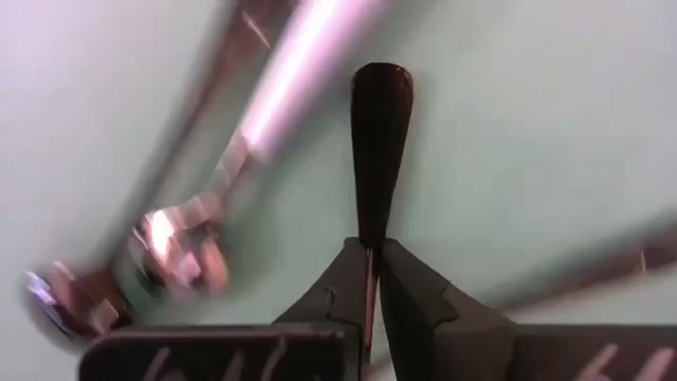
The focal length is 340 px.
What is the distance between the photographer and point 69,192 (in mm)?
106

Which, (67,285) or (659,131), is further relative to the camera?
(67,285)

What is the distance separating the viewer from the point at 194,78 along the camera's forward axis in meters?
0.094

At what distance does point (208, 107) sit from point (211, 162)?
16 mm

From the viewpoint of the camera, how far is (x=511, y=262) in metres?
0.112

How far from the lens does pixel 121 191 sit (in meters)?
0.106

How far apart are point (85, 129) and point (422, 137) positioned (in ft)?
0.322

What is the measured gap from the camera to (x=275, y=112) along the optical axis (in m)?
0.096

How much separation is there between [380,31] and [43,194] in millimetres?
113

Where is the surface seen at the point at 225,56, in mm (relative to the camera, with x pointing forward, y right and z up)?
(91, -31, 37)

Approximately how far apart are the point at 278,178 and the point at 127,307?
0.245 feet

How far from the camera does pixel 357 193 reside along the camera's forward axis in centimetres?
10.1

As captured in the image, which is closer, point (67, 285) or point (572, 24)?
point (572, 24)

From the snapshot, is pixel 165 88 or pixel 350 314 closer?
pixel 350 314

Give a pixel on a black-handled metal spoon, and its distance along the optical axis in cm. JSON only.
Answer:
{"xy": [378, 148], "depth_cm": 9.3}

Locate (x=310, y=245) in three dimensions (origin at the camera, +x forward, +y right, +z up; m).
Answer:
(0.111, -0.010, -0.017)

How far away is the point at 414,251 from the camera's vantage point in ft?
0.363

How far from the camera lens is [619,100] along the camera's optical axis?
0.306 ft
